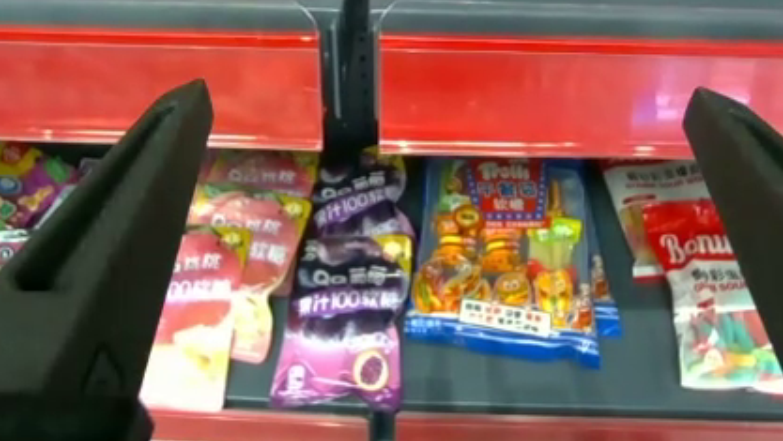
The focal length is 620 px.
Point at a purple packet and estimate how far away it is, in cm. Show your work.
Pixel: (338, 359)
Edges: (335, 399), (346, 240)
Apparent size = √((346 − 335)² + (399 − 240)²) = 159 px
Actual size ≈ 15.1 cm
Depth = focal length × actual size ÷ apparent size = 620 × 15.1 ÷ 159 = 58.9 cm
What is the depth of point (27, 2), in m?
0.221
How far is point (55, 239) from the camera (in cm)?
8.3
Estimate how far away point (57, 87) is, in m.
0.228
